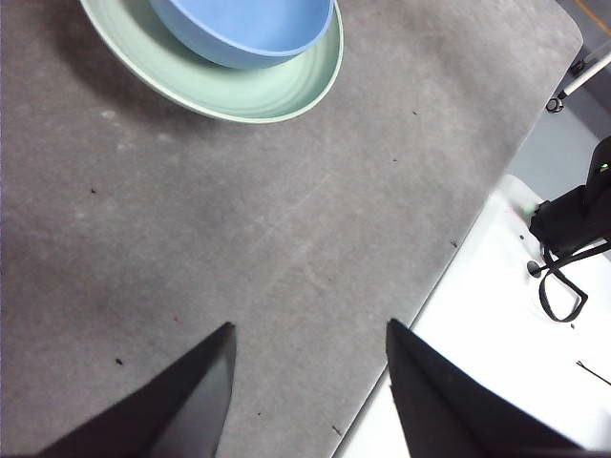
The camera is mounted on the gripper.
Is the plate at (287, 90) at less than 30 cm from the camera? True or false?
False.
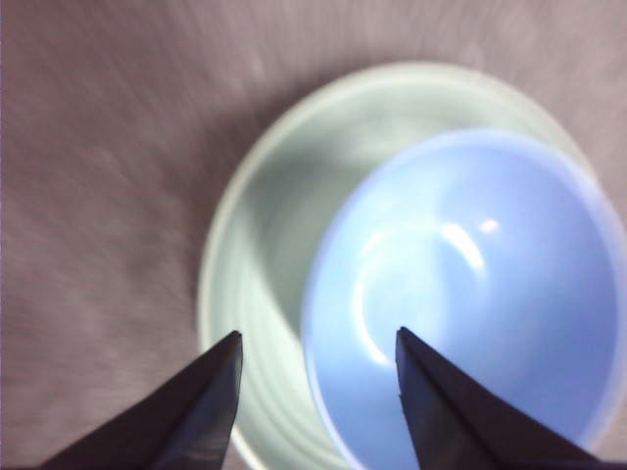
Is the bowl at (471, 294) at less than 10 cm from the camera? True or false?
False.
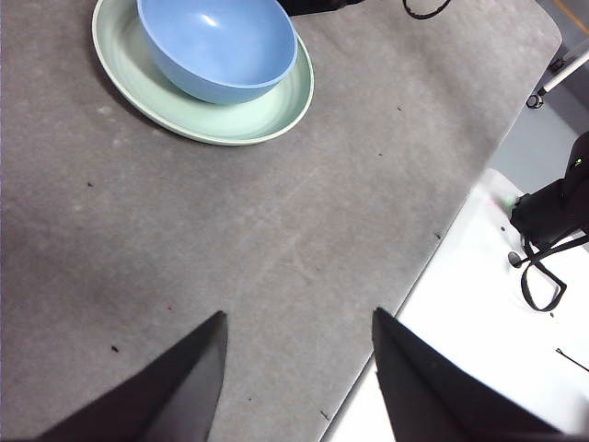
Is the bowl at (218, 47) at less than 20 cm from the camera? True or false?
False.
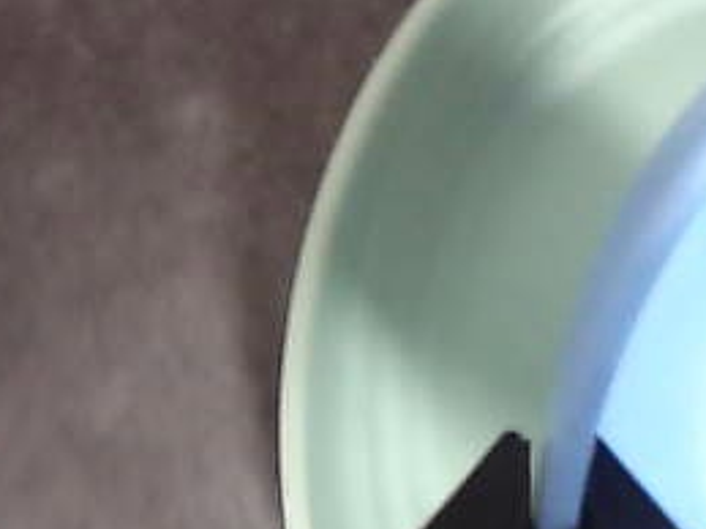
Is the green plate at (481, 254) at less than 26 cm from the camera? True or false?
True.
